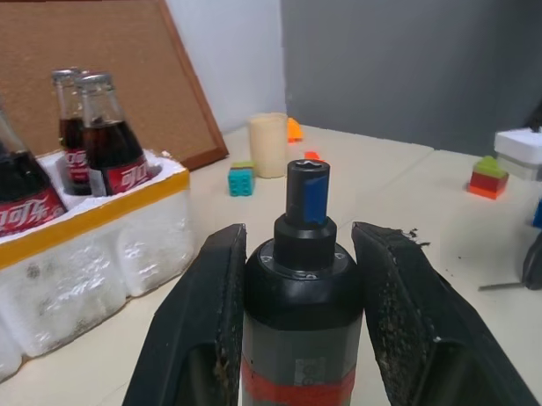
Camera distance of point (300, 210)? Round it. 8 centimetres
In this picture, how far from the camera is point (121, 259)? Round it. 28 centimetres
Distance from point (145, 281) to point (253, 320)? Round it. 24 centimetres
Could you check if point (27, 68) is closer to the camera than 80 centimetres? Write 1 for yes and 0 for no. 1
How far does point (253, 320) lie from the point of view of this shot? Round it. 9 centimetres
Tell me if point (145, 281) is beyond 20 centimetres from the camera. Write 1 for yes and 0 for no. 1
